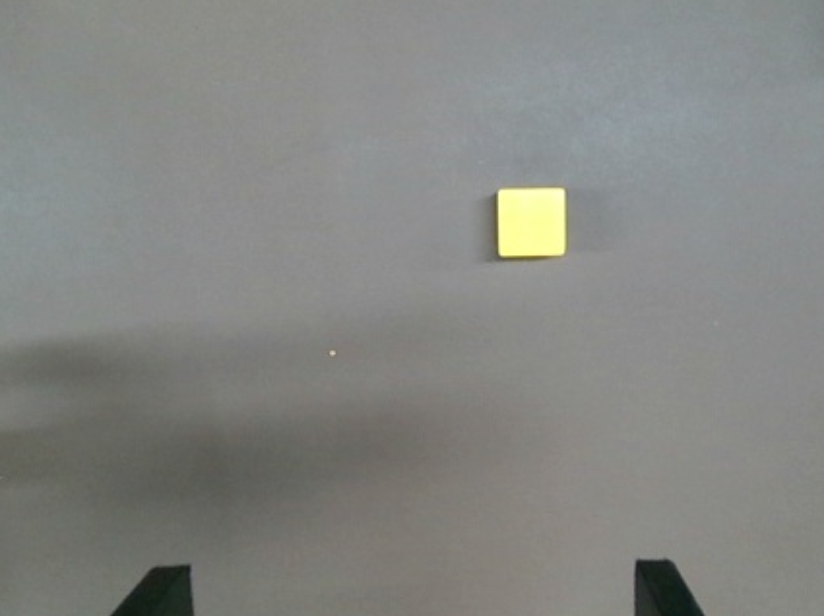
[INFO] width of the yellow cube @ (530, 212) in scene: 5 cm
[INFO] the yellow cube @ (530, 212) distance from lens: 56 cm
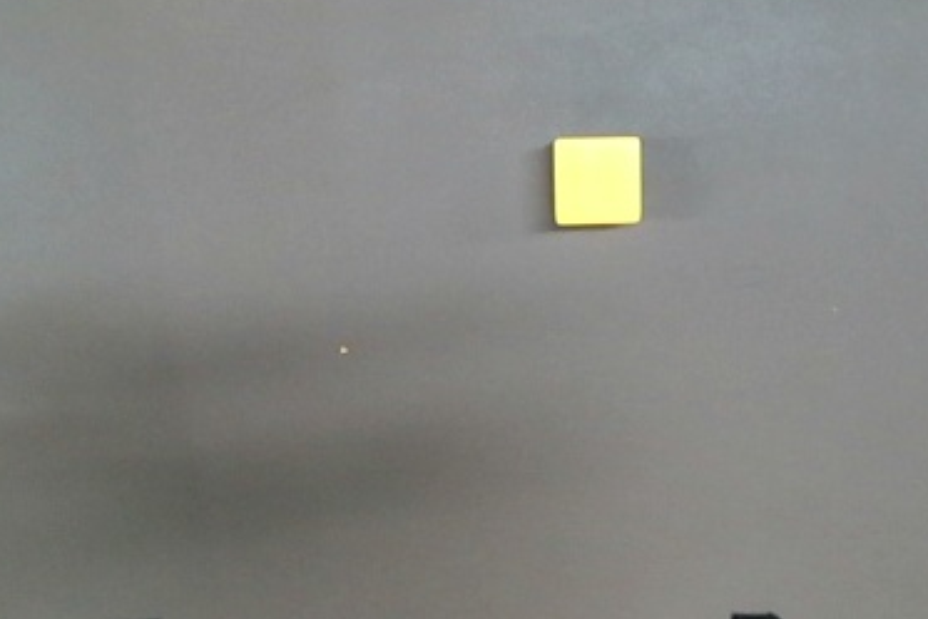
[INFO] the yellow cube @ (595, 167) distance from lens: 56 cm
